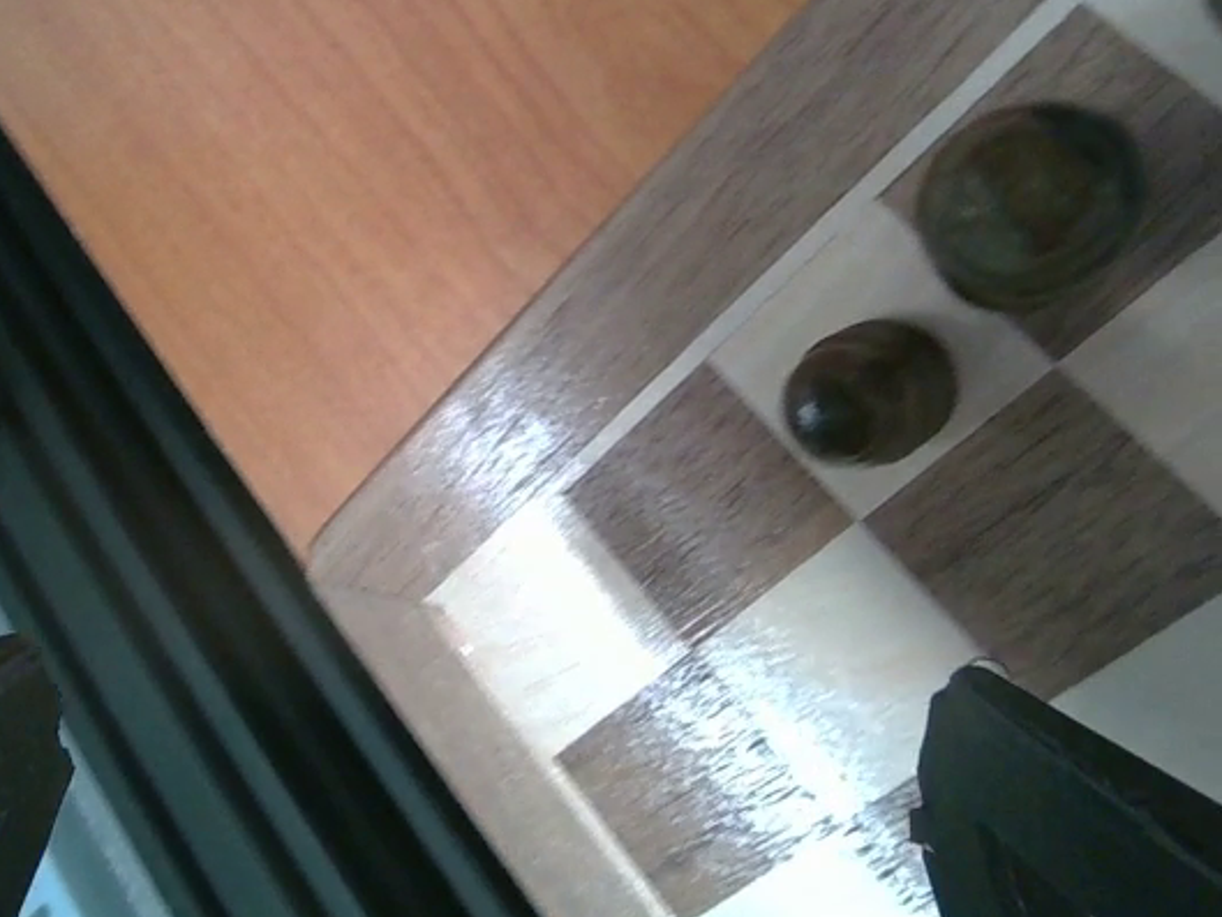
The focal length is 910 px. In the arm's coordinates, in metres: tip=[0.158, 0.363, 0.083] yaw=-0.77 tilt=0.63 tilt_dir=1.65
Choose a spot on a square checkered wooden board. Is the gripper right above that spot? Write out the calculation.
Square checkered wooden board: at (721, 629)
Spot straight below the gripper: (645, 601)
Offset right in the image ≈ 0.012 m
Offset up in the image ≈ -0.002 m
Image right, in the arm's axes = (cos(yaw), sin(yaw)) = (cos(-0.77), sin(-0.77)) = (0.718, -0.696)
Image up, in the arm's axes = (-sin(yaw), cos(yaw)) = (0.696, 0.718)
Move = offset right × image right + offset up × image up = 0.012 × (0.718, -0.696) + (-0.002) × (0.696, 0.718) = (0.007, -0.010) m
Goal = tip + move = (0.158, 0.363) + (0.007, -0.010) = (0.165, 0.353) m
Distance to move = √(0.007² + (-0.010)²) = 0.012 m
Lined up (within 0.02 m)? 0.012 < 0.02, so yes
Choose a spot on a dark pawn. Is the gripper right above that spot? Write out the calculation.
Dark pawn: at (1033, 192)
Spot straight below the gripper: (645, 601)
Offset right in the image ≈ 0.047 m
Offset up in the image ≈ 0.049 m
Image right, in the arm's axes = (cos(yaw), sin(yaw)) = (cos(-0.77), sin(-0.77)) = (0.718, -0.696)
Image up, in the arm's axes = (-sin(yaw), cos(yaw)) = (0.696, 0.718)
Move = offset right × image right + offset up × image up = 0.047 × (0.718, -0.696) + 0.049 × (0.696, 0.718) = (0.068, 0.002) m
Goal = tip + move = (0.158, 0.363) + (0.068, 0.002) = (0.226, 0.365) m
Distance to move = √(0.068² + 0.002²) = 0.068 m
Lined up (within 0.02 m)? 0.068 ≥ 0.02, so no
